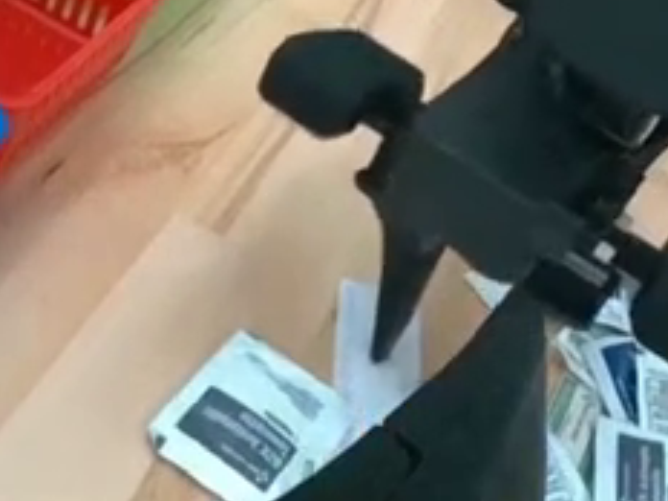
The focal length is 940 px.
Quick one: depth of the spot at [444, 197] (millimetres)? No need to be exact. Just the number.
260
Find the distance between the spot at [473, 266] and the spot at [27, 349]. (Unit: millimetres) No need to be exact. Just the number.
151
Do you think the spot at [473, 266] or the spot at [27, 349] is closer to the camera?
spot at [473, 266]
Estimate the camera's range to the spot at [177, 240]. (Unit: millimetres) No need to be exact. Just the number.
374
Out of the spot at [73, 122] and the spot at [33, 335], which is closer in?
spot at [33, 335]
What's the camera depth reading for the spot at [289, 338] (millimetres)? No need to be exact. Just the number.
363
